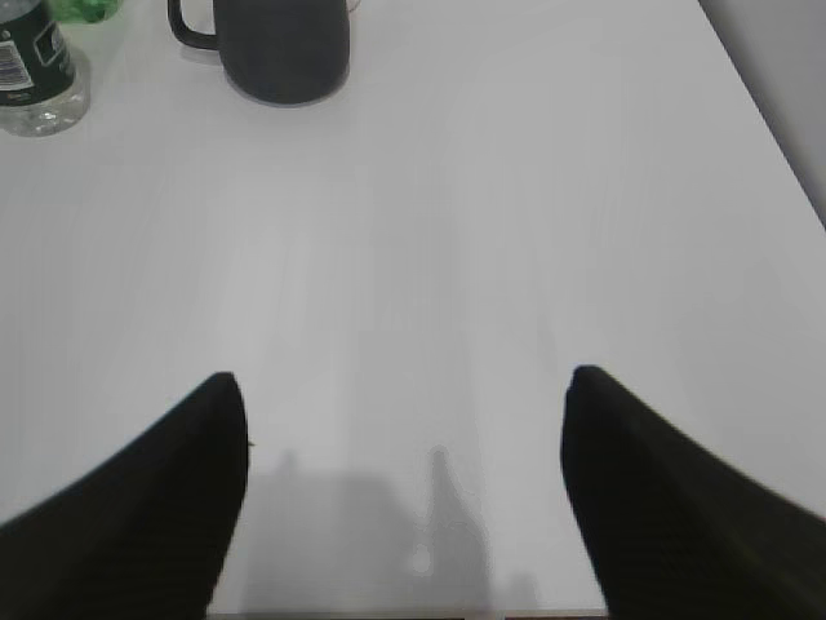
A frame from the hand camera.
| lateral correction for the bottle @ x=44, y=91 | left |
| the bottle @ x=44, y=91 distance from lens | 37.7 cm |
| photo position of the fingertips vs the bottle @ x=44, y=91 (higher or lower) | lower |
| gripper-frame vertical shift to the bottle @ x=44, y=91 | 2.2 cm up |
